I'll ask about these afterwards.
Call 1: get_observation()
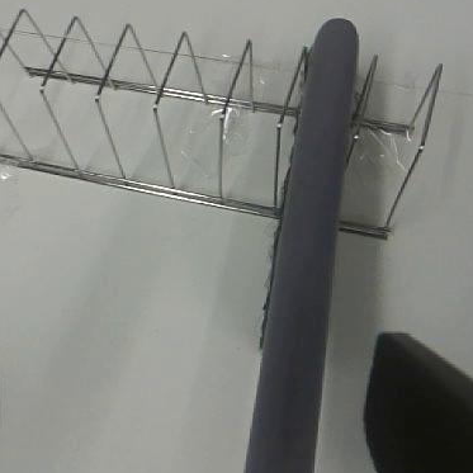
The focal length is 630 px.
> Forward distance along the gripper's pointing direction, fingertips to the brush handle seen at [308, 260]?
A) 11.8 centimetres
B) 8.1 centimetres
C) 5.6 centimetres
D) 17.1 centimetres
D
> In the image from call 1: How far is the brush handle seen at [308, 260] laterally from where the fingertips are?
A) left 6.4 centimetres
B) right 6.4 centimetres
B
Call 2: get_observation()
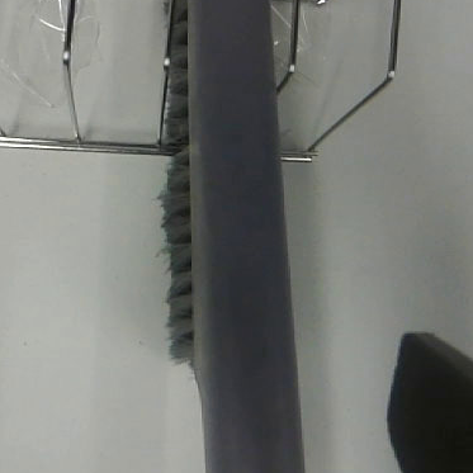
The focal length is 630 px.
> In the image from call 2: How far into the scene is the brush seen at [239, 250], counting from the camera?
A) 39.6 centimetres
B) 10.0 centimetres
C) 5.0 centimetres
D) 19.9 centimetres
D
